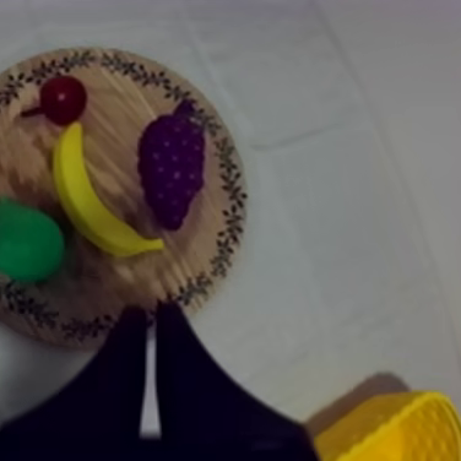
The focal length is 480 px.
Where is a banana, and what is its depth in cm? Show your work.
Position in the image: (88, 196)
Endpoints: (56, 144), (133, 255)
Span in pixels = √((133 − 56)² + (255 − 144)²) = 135 px
Real span ≈ 12.4 cm
Depth = focal length × real span / span in pixels = 480 × 12.4 / 135 = 44.1 cm
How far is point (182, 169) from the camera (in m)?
0.431
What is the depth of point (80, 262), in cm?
43.8
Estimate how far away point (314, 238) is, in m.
0.509
